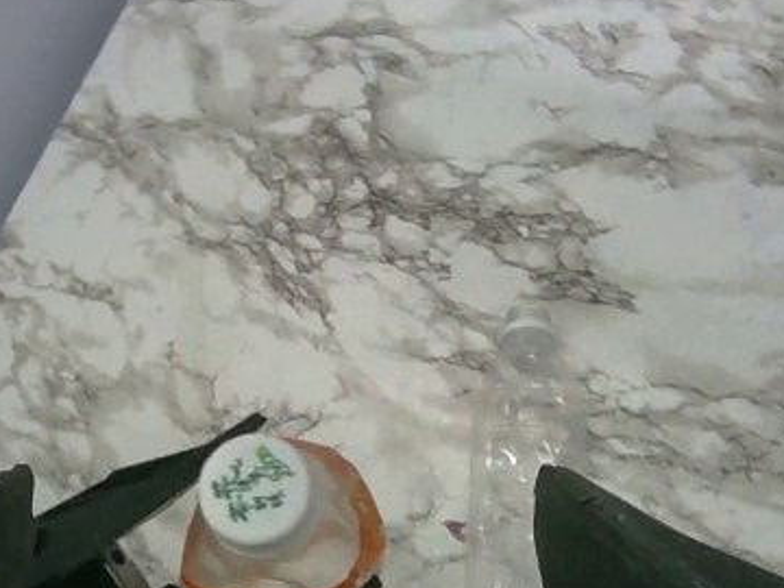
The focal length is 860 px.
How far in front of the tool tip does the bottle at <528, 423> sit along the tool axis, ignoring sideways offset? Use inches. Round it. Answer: 9 in
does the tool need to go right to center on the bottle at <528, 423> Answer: Yes
